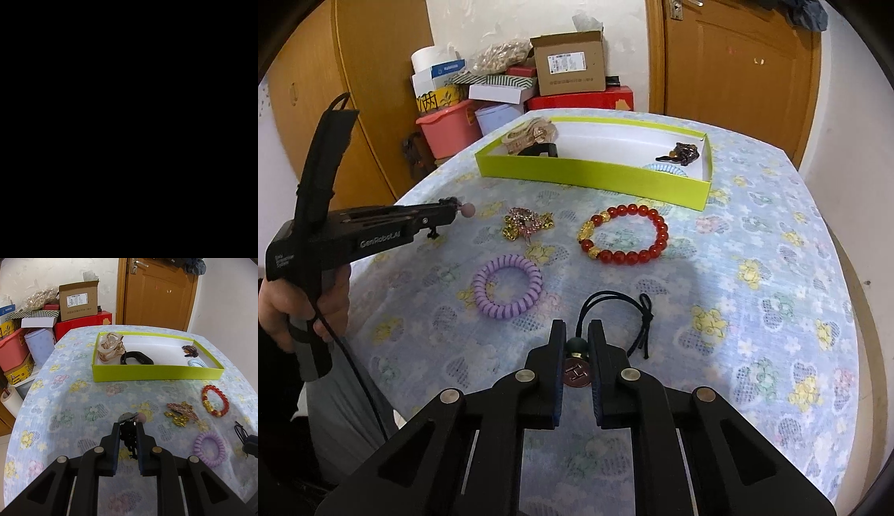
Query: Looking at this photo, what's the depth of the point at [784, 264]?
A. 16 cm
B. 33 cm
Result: A
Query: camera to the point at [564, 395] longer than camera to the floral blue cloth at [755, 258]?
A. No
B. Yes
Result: A
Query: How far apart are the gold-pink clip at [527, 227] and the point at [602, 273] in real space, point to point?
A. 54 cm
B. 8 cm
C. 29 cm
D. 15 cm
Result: B
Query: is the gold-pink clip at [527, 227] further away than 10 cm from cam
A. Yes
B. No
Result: A
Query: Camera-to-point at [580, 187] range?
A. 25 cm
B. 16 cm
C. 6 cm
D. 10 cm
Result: A
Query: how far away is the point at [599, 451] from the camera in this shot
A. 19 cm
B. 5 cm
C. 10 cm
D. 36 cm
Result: C
